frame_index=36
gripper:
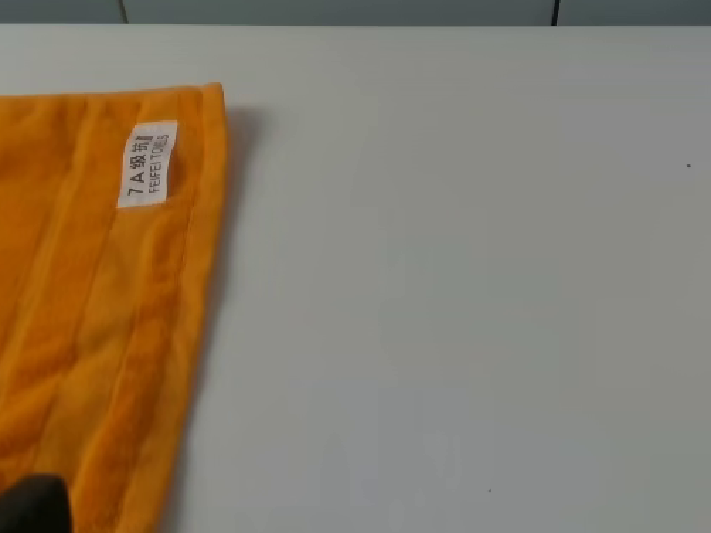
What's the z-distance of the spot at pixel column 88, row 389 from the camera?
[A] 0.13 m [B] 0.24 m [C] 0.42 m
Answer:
[C]
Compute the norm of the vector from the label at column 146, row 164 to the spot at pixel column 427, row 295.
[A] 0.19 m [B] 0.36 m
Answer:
[A]
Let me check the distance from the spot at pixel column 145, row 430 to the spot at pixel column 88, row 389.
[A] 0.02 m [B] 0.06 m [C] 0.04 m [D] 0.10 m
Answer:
[C]
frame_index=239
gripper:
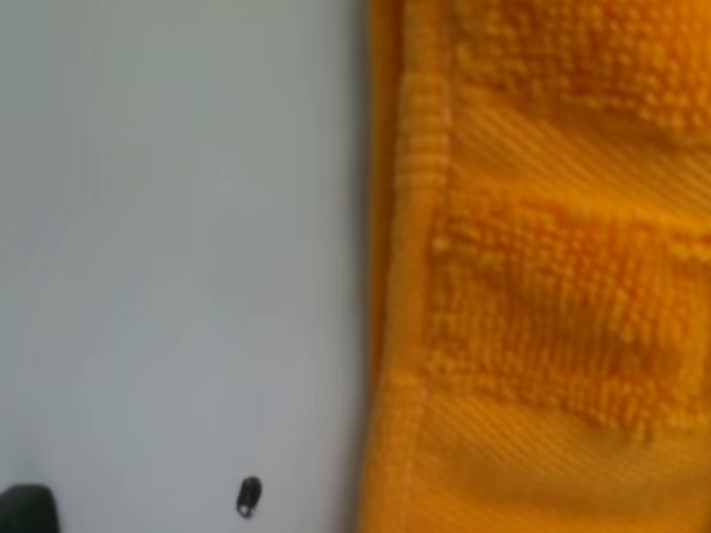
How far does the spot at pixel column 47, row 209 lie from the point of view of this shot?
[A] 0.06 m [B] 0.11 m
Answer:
[B]
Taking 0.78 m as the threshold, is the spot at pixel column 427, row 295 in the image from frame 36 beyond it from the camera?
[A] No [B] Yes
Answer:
[A]
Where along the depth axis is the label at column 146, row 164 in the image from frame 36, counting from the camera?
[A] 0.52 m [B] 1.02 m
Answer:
[A]
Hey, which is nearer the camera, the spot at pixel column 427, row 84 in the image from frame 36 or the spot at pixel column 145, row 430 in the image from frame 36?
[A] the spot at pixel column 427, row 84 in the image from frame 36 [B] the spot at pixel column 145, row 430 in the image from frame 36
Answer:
[B]
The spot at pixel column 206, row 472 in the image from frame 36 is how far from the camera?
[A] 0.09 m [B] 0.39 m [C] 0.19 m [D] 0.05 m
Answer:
[B]
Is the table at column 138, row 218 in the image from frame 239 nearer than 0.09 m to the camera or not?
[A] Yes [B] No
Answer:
[B]
